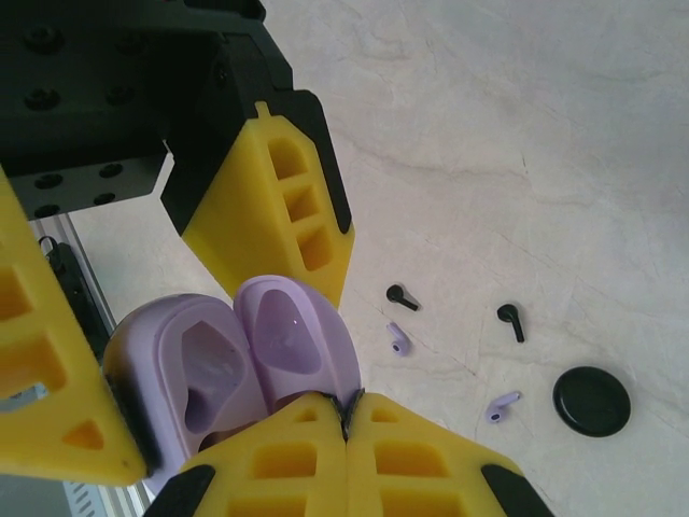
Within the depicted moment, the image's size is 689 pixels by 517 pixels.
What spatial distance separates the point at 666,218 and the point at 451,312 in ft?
0.616

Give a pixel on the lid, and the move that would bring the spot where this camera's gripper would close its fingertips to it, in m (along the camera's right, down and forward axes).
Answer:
[291,330], offset (-0.012, -0.020, -0.002)

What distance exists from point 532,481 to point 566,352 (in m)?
0.101

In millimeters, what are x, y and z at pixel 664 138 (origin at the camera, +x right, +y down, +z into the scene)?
(279, -104, 359)

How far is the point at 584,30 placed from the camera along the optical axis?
0.417 m

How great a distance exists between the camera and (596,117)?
38.5 cm

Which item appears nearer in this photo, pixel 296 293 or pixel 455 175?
pixel 296 293

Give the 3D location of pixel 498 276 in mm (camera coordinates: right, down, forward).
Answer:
(140, 14, 370)

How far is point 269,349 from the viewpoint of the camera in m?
0.093

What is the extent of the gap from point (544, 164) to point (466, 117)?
0.093m

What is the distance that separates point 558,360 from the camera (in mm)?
334

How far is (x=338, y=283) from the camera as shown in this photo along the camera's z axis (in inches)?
4.42

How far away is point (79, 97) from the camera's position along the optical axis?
0.304 ft

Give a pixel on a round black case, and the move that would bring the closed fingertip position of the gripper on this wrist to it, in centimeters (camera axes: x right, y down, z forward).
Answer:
(592,402), offset (18.0, 6.7, 20.8)

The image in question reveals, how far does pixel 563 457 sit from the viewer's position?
312mm

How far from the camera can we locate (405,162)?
43.9 centimetres

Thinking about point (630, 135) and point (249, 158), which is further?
point (630, 135)

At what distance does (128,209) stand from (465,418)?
19.06 inches
